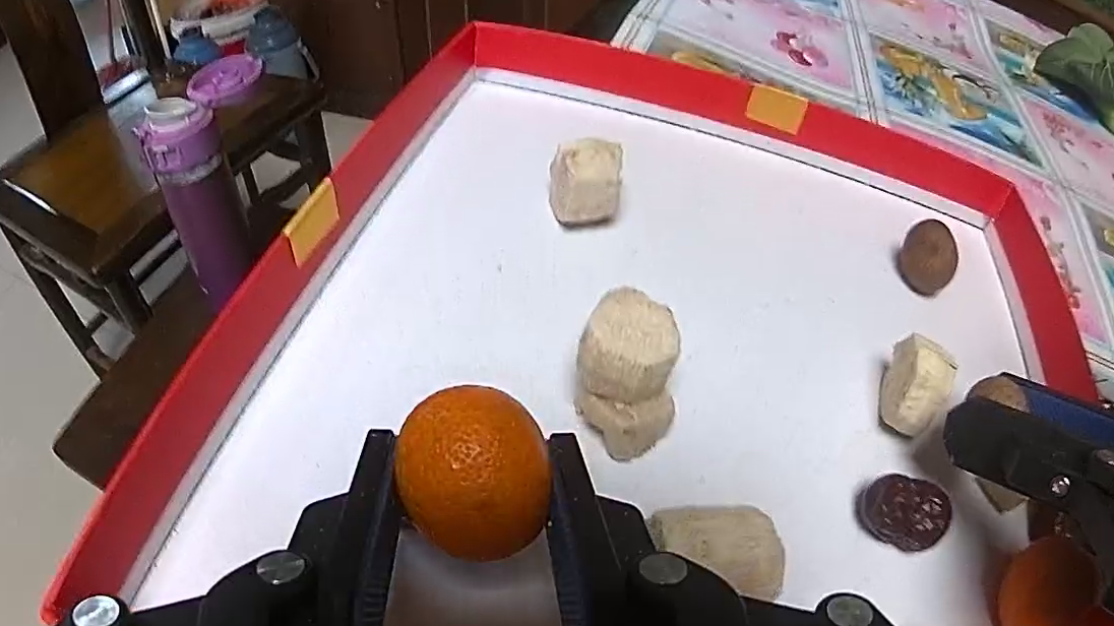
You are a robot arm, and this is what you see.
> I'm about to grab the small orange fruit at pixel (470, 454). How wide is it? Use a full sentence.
The real width of the small orange fruit at pixel (470, 454) is roughly 26 millimeters.
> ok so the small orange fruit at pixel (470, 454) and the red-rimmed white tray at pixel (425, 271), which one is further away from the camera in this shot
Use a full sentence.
Out of the small orange fruit at pixel (470, 454) and the red-rimmed white tray at pixel (425, 271), the one further from the camera is the red-rimmed white tray.
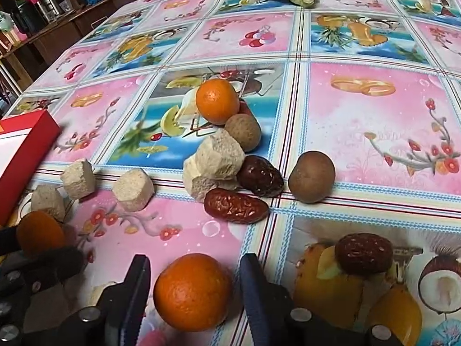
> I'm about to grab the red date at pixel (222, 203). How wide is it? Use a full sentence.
The real width of the red date at pixel (222, 203) is roughly 15 millimeters.
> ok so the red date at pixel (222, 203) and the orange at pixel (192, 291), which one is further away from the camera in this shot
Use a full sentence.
Out of the red date at pixel (222, 203) and the orange at pixel (192, 291), the one further from the camera is the red date.
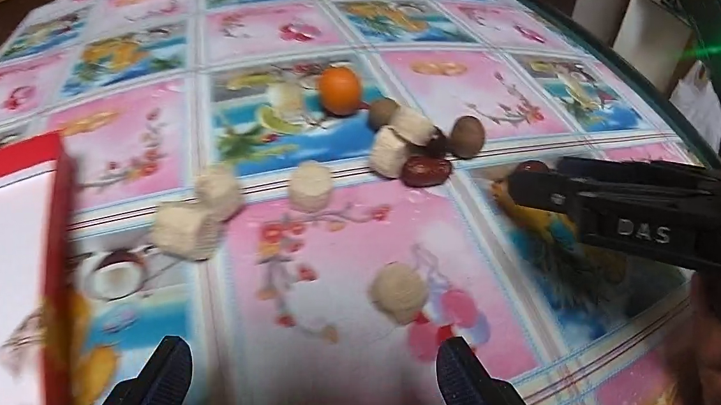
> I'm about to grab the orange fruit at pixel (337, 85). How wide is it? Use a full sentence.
The real width of the orange fruit at pixel (337, 85) is roughly 27 millimeters.
